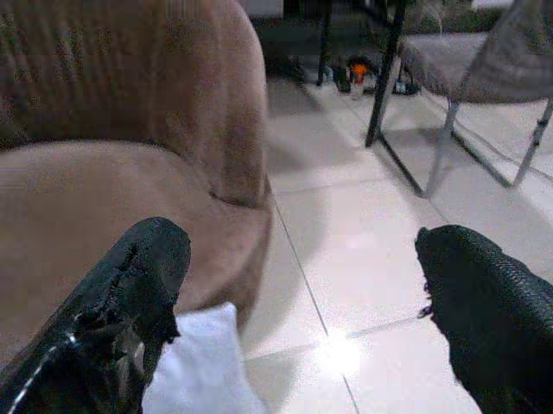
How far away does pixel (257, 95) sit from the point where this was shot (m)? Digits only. 0.587
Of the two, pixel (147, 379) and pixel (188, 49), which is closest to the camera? pixel (147, 379)
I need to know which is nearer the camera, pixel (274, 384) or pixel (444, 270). pixel (444, 270)
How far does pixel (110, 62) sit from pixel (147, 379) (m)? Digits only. 0.800
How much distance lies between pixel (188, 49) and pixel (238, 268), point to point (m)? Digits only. 0.406
